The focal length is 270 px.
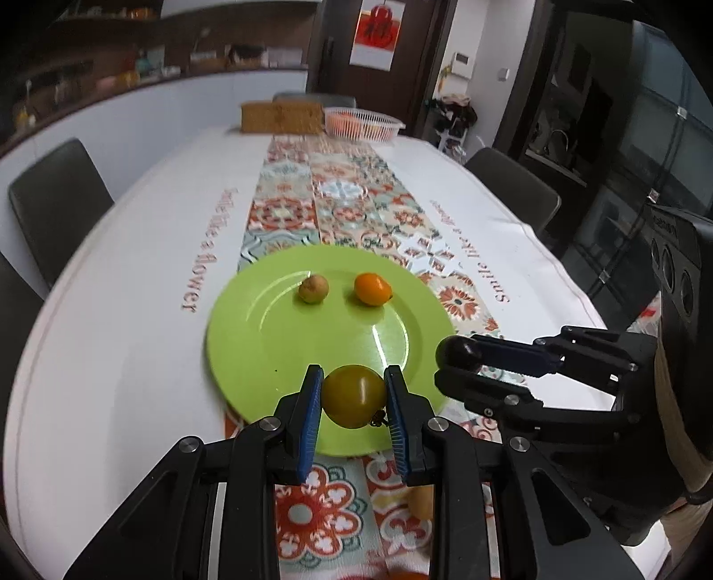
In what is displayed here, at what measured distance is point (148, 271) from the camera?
0.26 m

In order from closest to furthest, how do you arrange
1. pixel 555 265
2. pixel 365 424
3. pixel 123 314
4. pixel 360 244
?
pixel 365 424, pixel 123 314, pixel 360 244, pixel 555 265

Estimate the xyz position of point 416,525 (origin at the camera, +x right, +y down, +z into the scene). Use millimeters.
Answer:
(45, 158, 144)

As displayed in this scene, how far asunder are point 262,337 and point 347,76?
88.07 inches

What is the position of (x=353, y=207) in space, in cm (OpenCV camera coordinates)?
(0.0, -15.3, 42.1)

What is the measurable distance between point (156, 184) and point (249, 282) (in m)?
0.40

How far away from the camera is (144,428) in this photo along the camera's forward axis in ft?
0.50

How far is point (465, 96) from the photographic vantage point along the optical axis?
1.52 metres

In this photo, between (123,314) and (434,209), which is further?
(434,209)

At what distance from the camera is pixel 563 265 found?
1.17m

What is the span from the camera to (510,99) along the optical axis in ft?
3.90

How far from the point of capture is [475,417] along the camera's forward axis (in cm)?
21.1

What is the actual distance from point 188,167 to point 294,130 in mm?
371

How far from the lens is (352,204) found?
429 mm

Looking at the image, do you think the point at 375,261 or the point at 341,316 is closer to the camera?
the point at 341,316

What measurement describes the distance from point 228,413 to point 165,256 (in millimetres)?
222

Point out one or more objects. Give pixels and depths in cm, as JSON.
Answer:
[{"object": "small tan fruit", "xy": [313, 289], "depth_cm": 25.2}, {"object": "wicker box", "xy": [282, 117], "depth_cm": 66.7}, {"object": "yellow-green tomato", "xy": [354, 395], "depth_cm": 10.2}, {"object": "orange kumquat", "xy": [372, 289], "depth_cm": 25.7}, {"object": "patterned runner", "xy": [339, 196], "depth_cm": 43.9}, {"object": "white basket", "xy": [361, 124], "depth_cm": 71.0}]

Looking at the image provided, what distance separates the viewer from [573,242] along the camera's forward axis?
1.09 meters
